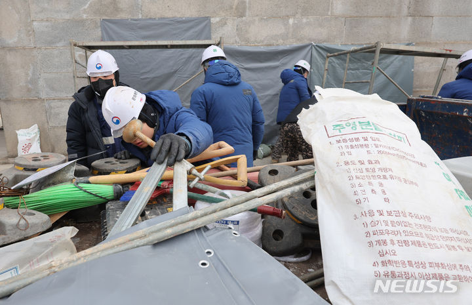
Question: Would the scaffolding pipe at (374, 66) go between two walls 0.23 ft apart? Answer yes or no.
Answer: yes

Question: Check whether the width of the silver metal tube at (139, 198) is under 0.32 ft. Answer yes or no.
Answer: yes

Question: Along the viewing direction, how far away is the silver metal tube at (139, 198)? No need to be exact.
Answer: That's 4 ft.

